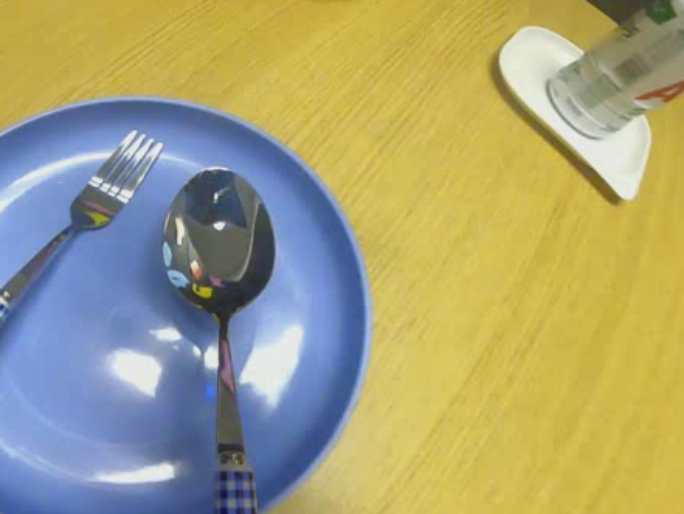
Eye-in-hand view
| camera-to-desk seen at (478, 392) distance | 25.0cm |
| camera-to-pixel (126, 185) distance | 22.2cm |
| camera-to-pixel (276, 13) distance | 31.0cm |
